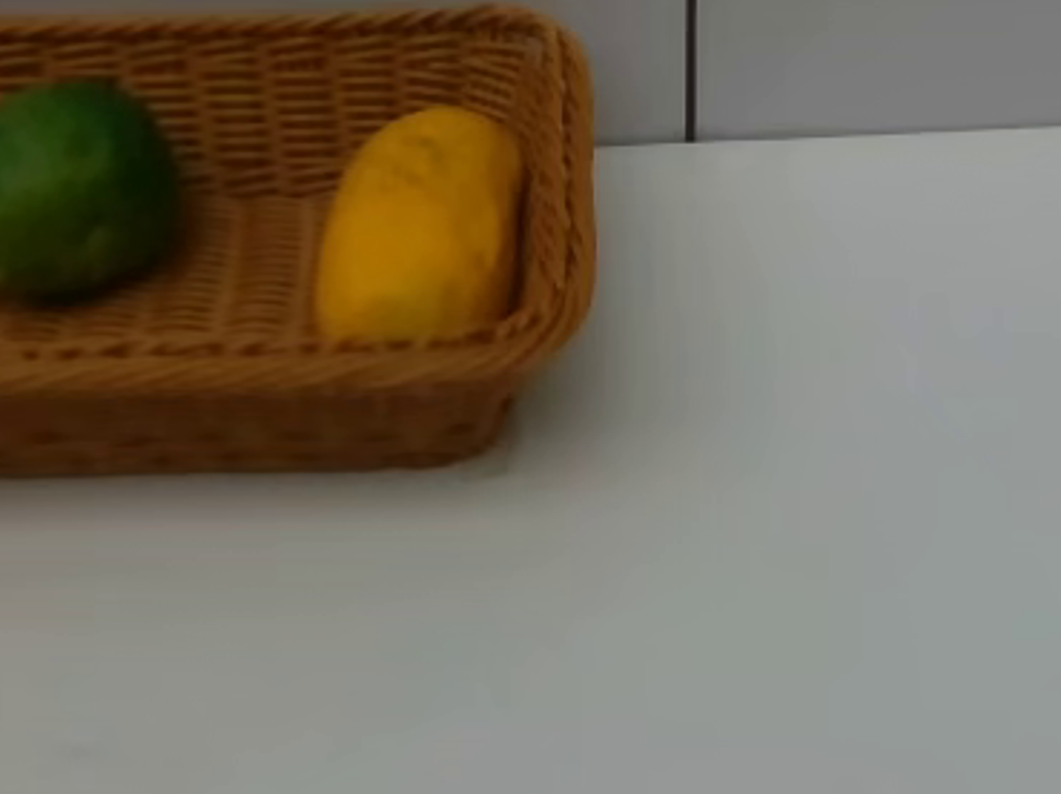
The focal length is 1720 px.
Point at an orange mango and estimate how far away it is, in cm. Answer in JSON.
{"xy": [417, 222], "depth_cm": 51.6}
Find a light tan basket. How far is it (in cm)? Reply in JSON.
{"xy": [162, 419], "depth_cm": 50.2}
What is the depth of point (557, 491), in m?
0.529
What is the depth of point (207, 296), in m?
0.584
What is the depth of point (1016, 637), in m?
0.483
